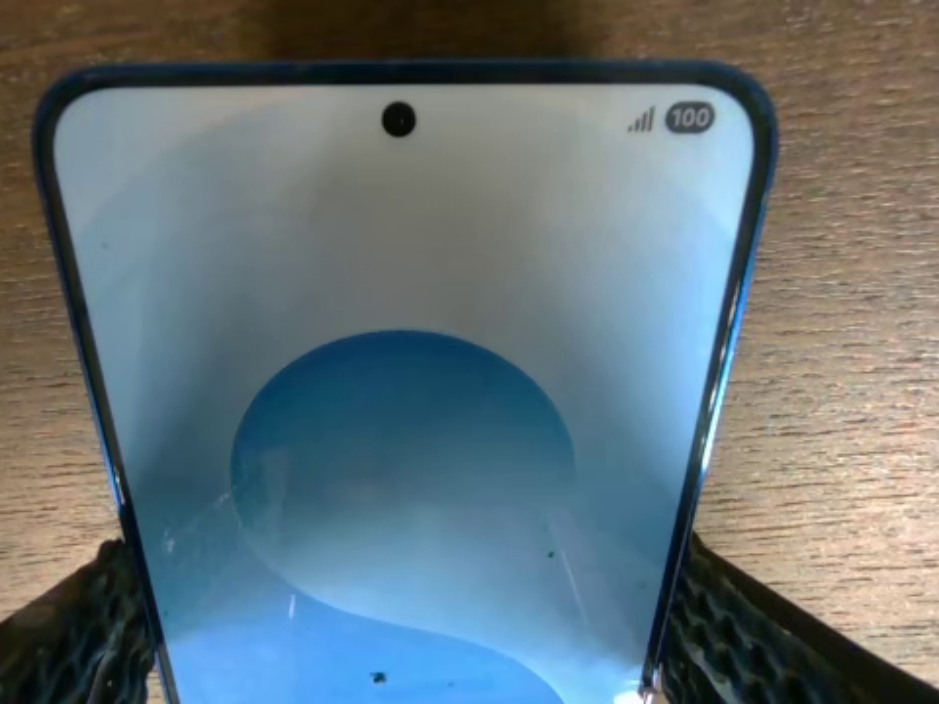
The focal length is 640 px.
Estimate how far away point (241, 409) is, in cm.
7.6
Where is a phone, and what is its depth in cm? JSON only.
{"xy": [407, 257], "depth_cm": 6.9}
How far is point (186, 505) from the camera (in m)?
0.08
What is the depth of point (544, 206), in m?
0.07
